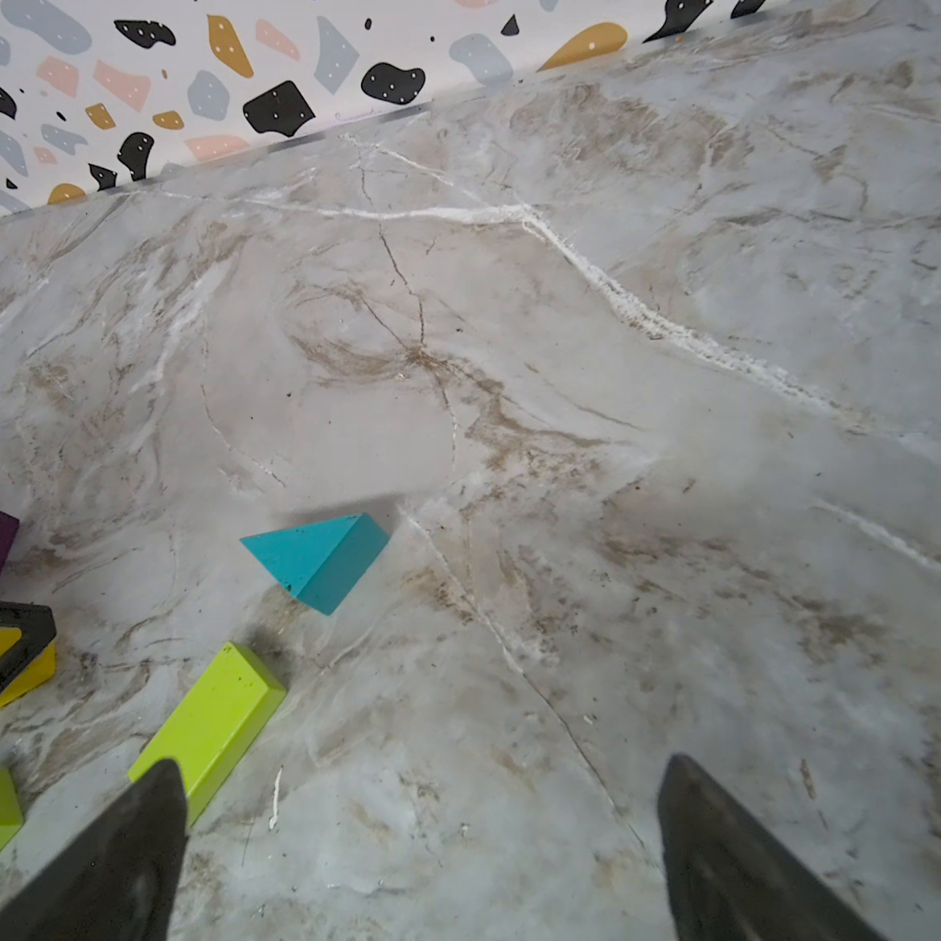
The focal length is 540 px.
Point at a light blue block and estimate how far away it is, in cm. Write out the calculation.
Location: (319, 557)
Endpoints: (280, 583), (346, 516)
Apparent span = √((346 − 280)² + (583 − 516)²) = 94 px
Physical span ≈ 3.5 cm
Depth = focal length × physical span / apparent span = 540 × 3.5 / 94 = 20.1 cm
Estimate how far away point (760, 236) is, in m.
0.24
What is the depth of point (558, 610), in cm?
20.2
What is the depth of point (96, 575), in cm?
28.4
